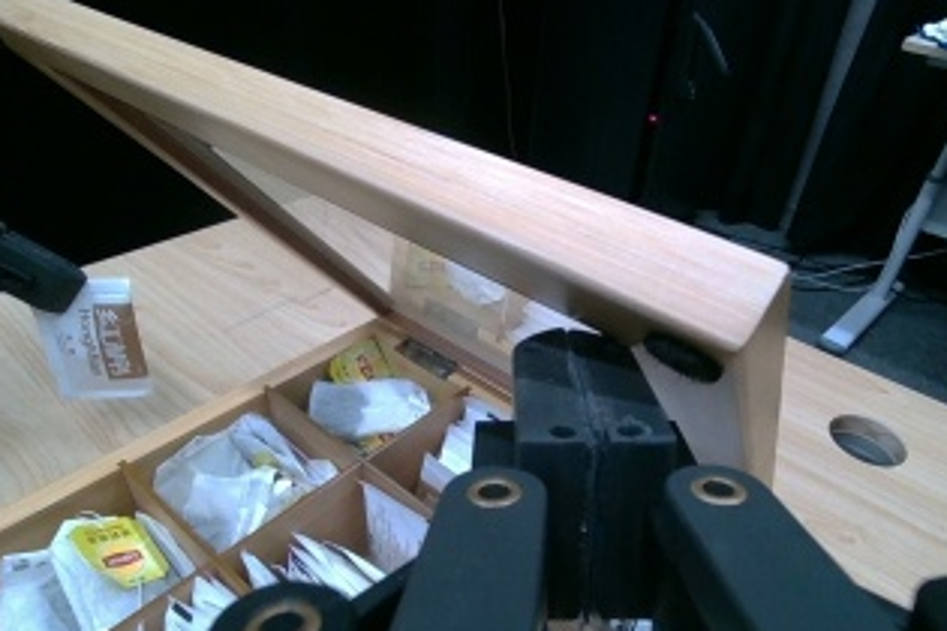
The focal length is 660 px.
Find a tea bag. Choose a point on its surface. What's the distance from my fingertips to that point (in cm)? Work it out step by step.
Where the fingertips would meet: pixel (564, 374), depth ≈ 11.2 cm
Tea bag: pixel (97, 338), depth ≈ 33.9 cm
Ahead = object depth - fingertip depth = 33.9 - 11.2 = 22.7 cm
Right of the fingertips ≈ -22.6 cm
Down from the fingertips ≈ -0.6 cm
Total distance = √(ahead² + right² + down²) = √(22.7² + (-22.6)² + (-0.6)²) = 32.0 cm
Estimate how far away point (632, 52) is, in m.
1.797
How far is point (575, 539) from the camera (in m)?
0.079
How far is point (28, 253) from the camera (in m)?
0.313
